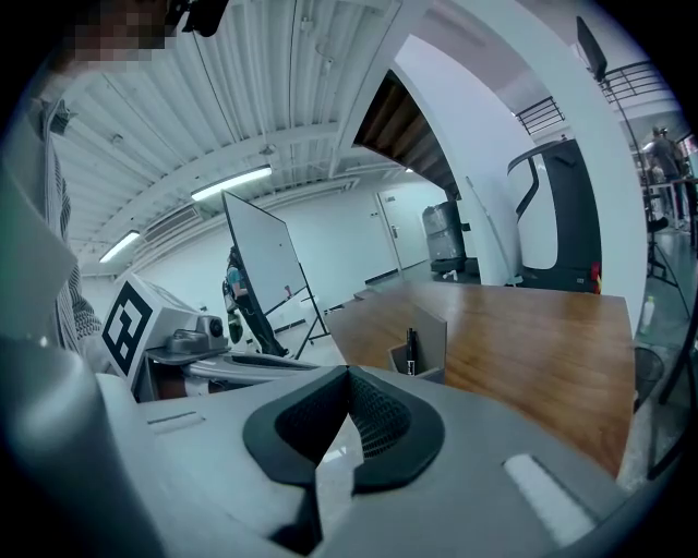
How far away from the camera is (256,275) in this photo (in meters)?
1.02

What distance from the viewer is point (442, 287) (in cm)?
72.0

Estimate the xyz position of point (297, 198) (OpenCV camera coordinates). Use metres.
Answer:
(-1.071, -1.650, 3.079)

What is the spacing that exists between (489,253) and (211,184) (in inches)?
121.02

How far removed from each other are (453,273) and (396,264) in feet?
6.63

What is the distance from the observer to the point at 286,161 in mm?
2235

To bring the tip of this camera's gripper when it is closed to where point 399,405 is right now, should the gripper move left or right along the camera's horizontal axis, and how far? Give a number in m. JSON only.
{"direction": "right", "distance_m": 0.033}

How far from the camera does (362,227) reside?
3.53 metres

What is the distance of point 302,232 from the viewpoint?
324.3 centimetres

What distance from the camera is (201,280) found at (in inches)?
105.32

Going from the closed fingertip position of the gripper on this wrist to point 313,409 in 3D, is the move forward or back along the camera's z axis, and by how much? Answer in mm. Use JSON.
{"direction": "back", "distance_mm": 31}

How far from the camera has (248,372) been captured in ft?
0.30

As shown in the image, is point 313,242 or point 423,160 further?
point 313,242

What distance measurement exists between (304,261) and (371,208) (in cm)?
189.2

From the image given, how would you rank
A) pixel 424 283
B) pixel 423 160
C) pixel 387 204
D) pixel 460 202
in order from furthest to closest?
pixel 387 204
pixel 423 160
pixel 460 202
pixel 424 283

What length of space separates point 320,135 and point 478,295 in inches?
96.43

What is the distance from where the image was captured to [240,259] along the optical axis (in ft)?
2.93

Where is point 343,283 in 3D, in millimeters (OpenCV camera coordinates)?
(-145, 89, 3492)

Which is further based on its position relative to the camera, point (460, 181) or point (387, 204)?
point (387, 204)

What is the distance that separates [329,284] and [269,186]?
2.32m

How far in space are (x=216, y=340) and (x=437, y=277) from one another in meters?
2.62

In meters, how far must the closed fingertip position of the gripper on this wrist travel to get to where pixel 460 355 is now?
0.32

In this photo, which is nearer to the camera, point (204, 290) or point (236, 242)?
point (236, 242)

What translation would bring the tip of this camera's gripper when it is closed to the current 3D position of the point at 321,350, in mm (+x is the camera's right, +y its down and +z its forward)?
(-356, 844, 1875)

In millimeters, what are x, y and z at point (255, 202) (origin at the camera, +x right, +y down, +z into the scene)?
(-1770, -1464, 2695)

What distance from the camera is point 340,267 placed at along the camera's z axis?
3.47 meters

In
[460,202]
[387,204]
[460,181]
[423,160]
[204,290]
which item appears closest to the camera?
[460,181]
